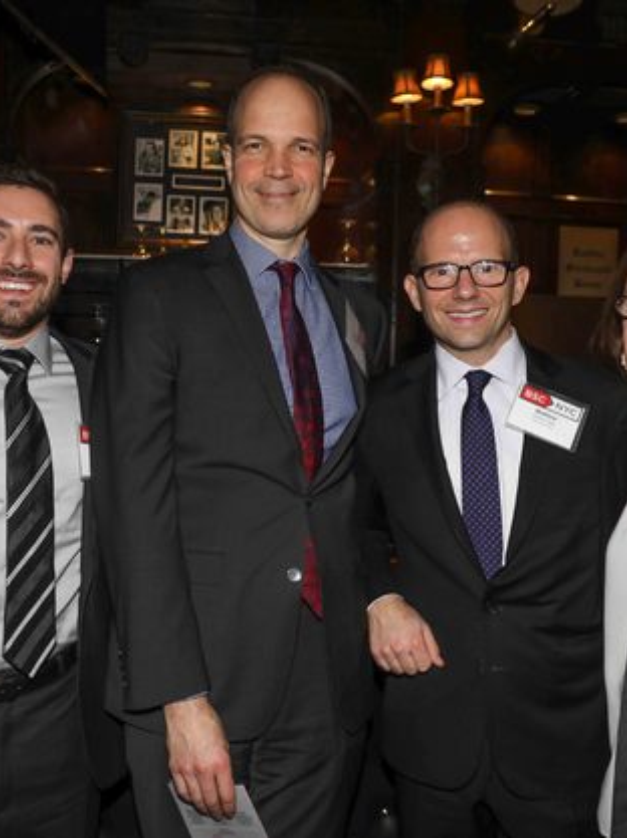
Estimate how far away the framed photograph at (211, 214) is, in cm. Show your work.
Opposite edges: (212, 196), (212, 236)
Physical size ~ 34.3 cm
Size in the image = 236 - 196 = 40 px
Focal length ~ 880 px
Distance from the camera = focal length * physical size / size in the image = 880 * 34.3 / 40 = 754.6 cm
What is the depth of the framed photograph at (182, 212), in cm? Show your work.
Opposite edges: (180, 194), (180, 235)
Physical size ~ 35.7 cm
Size in the image = 235 - 194 = 41 px
Distance from the camera = focal length * physical size / size in the image = 880 * 35.7 / 41 = 766.2 cm
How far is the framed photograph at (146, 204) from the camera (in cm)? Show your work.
Opposite edges: (148, 182), (148, 223)
Physical size ~ 35.3 cm
Size in the image = 223 - 182 = 41 px
Distance from the camera = focal length * physical size / size in the image = 880 * 35.3 / 41 = 757.7 cm
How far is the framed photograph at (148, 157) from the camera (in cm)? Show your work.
Opposite edges: (149, 137), (149, 177)
Physical size ~ 35.0 cm
Size in the image = 177 - 137 = 40 px
Distance from the camera = focal length * physical size / size in the image = 880 * 35.0 / 40 = 770.0 cm
